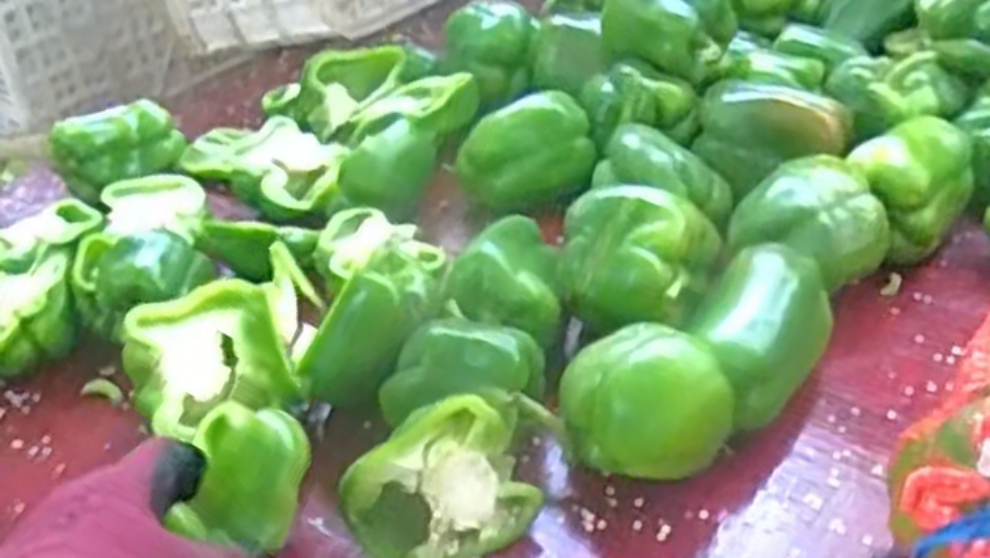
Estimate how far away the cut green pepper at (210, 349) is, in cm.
64.3
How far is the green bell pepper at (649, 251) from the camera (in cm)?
68.6
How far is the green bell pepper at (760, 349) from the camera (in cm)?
65.5
